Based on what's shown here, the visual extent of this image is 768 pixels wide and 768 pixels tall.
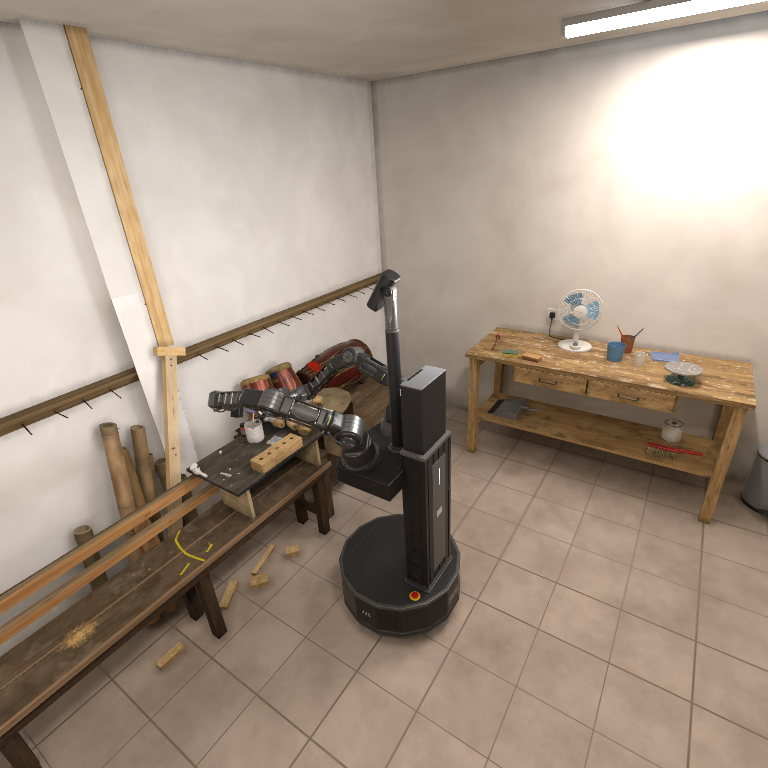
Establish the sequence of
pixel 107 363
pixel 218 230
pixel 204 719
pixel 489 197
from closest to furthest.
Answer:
pixel 204 719 < pixel 107 363 < pixel 218 230 < pixel 489 197

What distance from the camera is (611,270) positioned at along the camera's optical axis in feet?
9.409

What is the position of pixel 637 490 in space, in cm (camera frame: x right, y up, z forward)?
(162.1, -68.1, 289.8)

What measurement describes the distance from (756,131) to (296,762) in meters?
3.490

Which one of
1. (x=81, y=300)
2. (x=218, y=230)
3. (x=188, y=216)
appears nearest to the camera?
(x=81, y=300)

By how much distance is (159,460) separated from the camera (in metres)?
2.448

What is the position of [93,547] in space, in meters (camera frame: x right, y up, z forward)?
(-1.182, -0.665, 1.845)

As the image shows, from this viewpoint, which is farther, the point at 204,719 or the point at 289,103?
the point at 289,103

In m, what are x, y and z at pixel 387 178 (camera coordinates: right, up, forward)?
(0.027, 1.577, 3.478)

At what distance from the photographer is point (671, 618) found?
2.104 m

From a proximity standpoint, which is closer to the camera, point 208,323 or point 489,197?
point 208,323

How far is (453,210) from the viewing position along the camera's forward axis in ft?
10.786

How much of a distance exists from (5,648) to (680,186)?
13.319 feet

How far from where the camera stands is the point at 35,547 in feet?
6.681

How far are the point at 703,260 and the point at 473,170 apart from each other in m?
1.516

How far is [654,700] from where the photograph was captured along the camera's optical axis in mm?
1797

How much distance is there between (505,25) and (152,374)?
7.625 ft

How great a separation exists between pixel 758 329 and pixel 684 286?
1.478 feet

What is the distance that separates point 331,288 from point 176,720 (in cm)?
260.5

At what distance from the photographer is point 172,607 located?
7.413 ft

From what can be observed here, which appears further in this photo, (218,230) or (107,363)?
(218,230)

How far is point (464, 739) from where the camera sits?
171.5cm

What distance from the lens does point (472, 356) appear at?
9.879 ft
